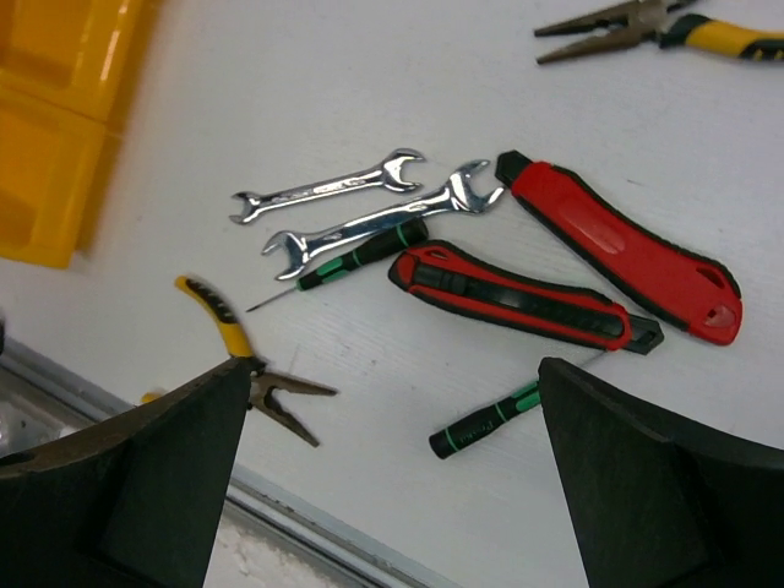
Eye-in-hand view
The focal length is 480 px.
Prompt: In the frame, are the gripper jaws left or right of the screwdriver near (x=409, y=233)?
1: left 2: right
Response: 1

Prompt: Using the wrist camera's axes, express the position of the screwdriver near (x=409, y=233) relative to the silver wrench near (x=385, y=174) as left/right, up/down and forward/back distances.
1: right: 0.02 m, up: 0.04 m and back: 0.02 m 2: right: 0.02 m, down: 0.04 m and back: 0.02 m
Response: 2

